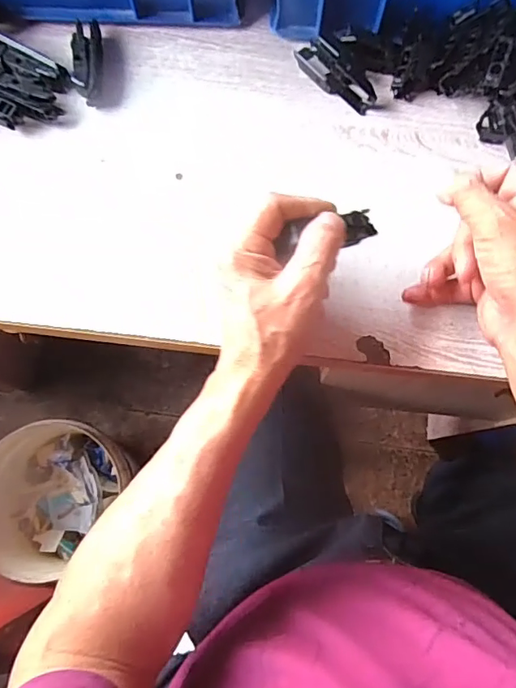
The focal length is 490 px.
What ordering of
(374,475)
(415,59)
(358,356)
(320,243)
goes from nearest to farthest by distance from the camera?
(320,243) → (358,356) → (415,59) → (374,475)

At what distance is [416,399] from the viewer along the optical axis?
68.1 cm

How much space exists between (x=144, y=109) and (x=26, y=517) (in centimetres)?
81.7

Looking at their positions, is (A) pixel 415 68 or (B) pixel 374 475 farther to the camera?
(B) pixel 374 475

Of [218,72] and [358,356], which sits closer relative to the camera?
[358,356]

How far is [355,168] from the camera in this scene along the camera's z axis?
1.342 ft

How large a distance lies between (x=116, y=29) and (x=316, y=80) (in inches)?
7.30

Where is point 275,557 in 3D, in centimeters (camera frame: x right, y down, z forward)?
(1.6, 19.9, 45.8)

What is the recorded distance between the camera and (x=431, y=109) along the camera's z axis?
422mm

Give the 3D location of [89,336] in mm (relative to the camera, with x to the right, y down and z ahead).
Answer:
(-127, -6, 371)

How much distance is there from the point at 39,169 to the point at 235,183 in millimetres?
164

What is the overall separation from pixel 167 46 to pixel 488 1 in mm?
264

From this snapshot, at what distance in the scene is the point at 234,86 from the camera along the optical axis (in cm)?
42.5

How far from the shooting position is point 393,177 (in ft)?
1.336

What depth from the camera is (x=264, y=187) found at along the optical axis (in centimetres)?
40.9

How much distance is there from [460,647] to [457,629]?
15mm

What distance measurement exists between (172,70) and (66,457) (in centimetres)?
77.7

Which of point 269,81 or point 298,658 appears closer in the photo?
point 298,658

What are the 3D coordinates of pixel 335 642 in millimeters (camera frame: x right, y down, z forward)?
(49, 190, 314)

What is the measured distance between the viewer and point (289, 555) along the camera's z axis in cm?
46.1

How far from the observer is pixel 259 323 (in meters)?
0.292

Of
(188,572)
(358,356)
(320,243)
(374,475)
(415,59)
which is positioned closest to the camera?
(320,243)

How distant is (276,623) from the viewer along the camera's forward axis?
0.354 m
